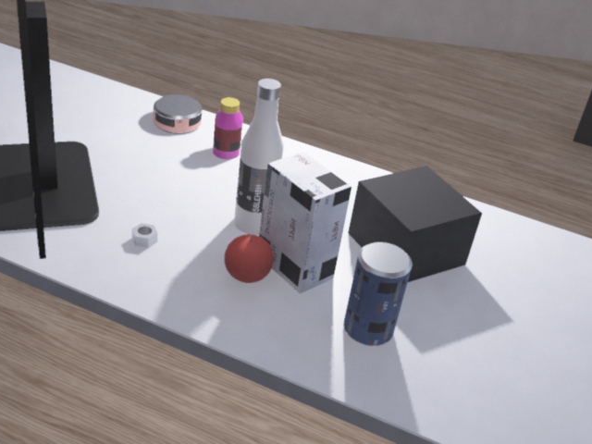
How far are the bottle at (228,129) and the box at (415,219) from each other? Report lengths in millimeters. Digits only.
374
The box at (415,219) vs the bottle at (228,129): is the first one nearer the camera?
yes
distance the monitor at (12,161) and the spot at pixel (237,256)
Report lengths in millimeters. Digits only.
430
